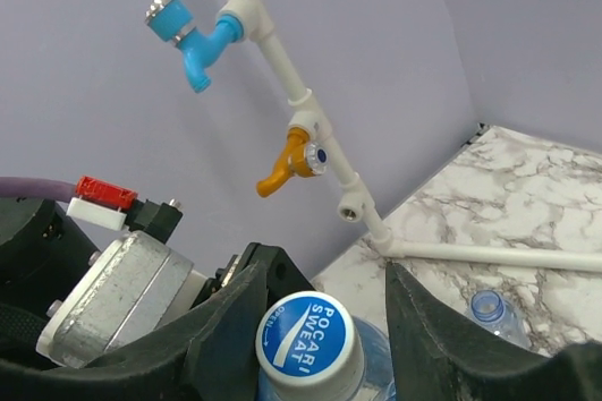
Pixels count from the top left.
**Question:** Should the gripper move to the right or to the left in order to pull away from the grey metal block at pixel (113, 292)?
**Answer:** Right.

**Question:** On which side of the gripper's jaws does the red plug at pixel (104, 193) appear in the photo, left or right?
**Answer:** Left.

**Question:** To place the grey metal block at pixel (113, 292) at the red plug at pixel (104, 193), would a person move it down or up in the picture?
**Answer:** Up.

